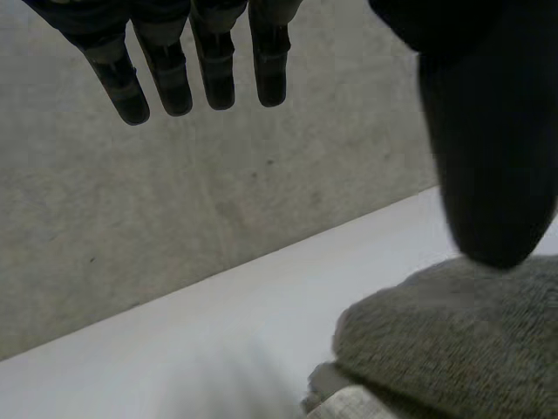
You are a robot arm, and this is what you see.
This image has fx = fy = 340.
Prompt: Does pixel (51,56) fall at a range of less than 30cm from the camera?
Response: no

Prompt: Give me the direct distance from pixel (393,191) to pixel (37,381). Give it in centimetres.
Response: 71.0cm

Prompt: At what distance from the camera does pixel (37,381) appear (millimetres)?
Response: 418mm

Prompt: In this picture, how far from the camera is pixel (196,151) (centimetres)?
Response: 60.9cm

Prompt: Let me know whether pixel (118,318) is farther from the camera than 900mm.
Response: no

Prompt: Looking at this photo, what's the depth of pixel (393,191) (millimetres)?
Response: 777mm

